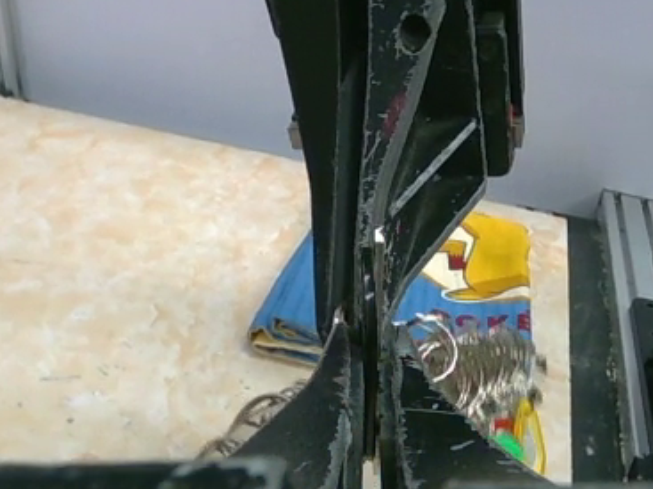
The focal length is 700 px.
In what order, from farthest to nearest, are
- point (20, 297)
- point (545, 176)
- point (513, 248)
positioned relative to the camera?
point (545, 176) → point (513, 248) → point (20, 297)

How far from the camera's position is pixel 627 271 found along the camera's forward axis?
0.623 metres

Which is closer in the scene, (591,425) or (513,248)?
(591,425)

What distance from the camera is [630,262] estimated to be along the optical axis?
0.636 metres

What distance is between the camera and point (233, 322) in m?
0.516

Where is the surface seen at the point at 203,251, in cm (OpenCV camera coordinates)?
(-10.2, 0.6, 59.0)

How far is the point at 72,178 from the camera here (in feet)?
2.205

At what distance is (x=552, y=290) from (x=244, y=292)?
262mm

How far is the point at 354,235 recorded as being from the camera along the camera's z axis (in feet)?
0.563

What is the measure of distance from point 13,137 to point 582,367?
595 millimetres

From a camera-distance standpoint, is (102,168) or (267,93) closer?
(102,168)

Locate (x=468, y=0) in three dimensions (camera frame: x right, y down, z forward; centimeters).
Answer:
(3.7, -6.4, 18.0)

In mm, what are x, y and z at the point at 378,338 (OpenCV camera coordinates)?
(10, 17, 128)

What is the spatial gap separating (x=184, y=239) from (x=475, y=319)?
0.256 m

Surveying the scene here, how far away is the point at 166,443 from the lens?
418 millimetres

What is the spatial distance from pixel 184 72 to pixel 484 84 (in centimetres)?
67.0

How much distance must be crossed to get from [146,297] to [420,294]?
20.9 centimetres

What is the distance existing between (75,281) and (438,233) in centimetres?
41.1

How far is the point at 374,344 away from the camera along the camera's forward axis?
0.424 feet

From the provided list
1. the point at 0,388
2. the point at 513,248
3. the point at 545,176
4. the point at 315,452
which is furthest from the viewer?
the point at 545,176

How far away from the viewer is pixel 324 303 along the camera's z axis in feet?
0.563

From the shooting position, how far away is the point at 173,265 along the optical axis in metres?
0.569

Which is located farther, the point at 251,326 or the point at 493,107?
the point at 251,326
